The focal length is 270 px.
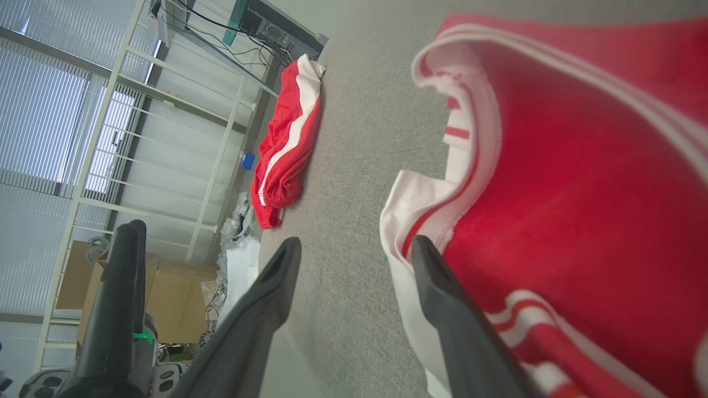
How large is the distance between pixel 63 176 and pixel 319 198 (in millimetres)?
2854

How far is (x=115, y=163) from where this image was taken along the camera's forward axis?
7.237ft

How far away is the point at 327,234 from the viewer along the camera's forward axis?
0.830ft

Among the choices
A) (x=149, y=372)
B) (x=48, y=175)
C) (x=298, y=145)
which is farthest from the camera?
(x=48, y=175)

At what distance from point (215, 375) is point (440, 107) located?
0.561 feet

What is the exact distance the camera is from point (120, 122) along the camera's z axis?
7.122 ft

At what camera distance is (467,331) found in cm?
6.7

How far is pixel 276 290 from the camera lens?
78mm

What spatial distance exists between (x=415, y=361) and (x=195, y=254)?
293.8 centimetres

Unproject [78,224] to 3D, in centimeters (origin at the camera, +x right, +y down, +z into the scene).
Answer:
(-223.0, 2.8, 214.1)

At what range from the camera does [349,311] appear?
205 mm

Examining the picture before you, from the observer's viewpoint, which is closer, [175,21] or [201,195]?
[175,21]

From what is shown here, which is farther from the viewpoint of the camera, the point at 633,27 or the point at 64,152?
the point at 64,152

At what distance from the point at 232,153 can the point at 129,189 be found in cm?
90.4

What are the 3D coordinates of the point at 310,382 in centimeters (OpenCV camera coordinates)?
(-3.8, 14.4, 24.3)

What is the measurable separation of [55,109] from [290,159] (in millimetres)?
2802

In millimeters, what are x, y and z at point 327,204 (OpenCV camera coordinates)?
(-25, -16, 265)

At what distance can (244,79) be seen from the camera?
259.9 centimetres

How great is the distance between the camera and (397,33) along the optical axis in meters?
0.241

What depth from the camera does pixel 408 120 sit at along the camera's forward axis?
0.190 m

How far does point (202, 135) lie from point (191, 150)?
17.8 cm

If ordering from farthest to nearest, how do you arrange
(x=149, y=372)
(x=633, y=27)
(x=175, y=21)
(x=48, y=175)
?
(x=48, y=175) > (x=175, y=21) > (x=149, y=372) > (x=633, y=27)

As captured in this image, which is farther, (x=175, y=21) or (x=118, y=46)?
(x=118, y=46)
